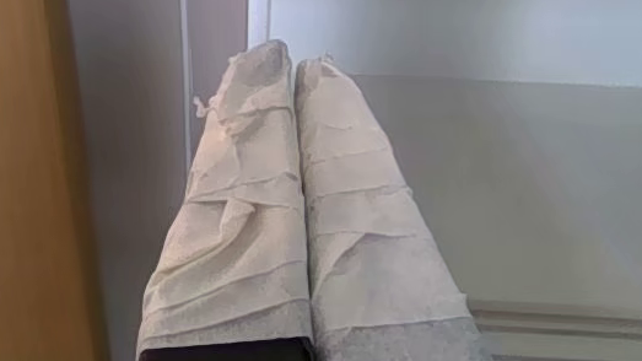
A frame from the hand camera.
hey which is further back, the point at (118, 260) or the point at (517, 313) My answer is the point at (517, 313).
What is the distance between the camera and the point at (227, 27), in cm? Maybe 62.2 centimetres.
Is the separation between the point at (533, 27) and the camera under 50 centimetres? Write 1 for yes and 0 for no. 0
distance camera the point at (26, 85)
Use cm. 45.8 centimetres.
